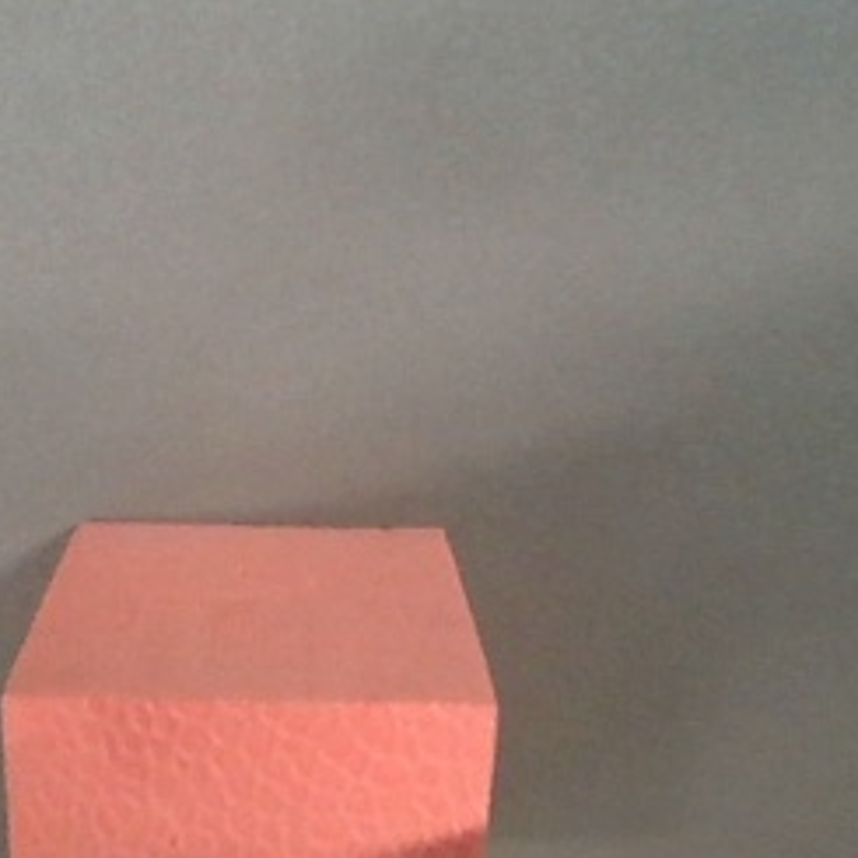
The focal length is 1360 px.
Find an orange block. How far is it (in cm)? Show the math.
Position in the image: (250, 712)
Edge pixels: (7, 812), (483, 817)
Size in the image = sqrt((483 - 7)^2 + (817 - 812)^2) = 476 px
Real size ≈ 5.8 cm
Depth = focal length * real size / size in the image = 1360 * 5.8 / 476 = 16.6 cm
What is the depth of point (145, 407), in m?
0.215
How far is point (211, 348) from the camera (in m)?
0.213
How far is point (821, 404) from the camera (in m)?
0.219
